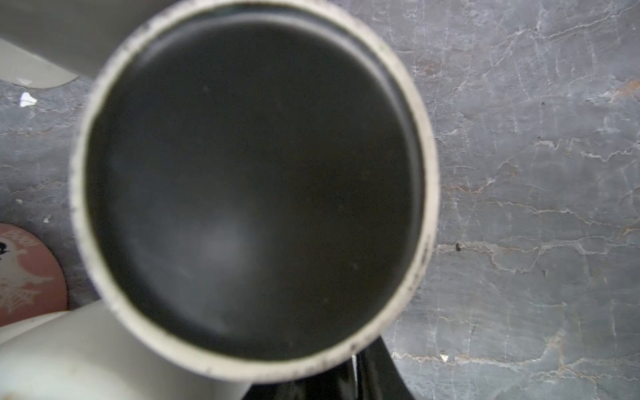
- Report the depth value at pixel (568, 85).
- 5.7 inches.
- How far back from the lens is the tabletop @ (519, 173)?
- 5.8 inches.
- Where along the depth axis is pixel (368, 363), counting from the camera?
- 2.5 inches.
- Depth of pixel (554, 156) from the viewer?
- 5.8 inches.
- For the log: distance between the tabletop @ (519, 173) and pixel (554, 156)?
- 1.0 inches.
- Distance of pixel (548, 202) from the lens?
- 5.8 inches.
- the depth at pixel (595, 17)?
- 5.7 inches.
